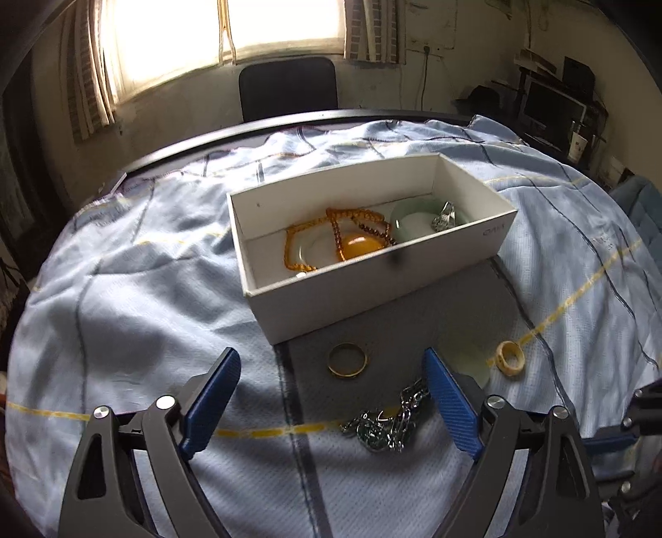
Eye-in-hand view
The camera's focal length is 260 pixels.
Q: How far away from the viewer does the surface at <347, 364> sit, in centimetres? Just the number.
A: 12.9
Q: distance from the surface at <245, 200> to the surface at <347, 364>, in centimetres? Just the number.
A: 12.6
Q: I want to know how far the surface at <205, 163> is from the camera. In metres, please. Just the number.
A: 0.322
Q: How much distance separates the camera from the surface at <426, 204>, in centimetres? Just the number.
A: 20.6
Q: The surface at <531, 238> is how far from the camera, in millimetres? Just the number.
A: 178
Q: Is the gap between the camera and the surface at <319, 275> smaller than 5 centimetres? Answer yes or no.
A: no
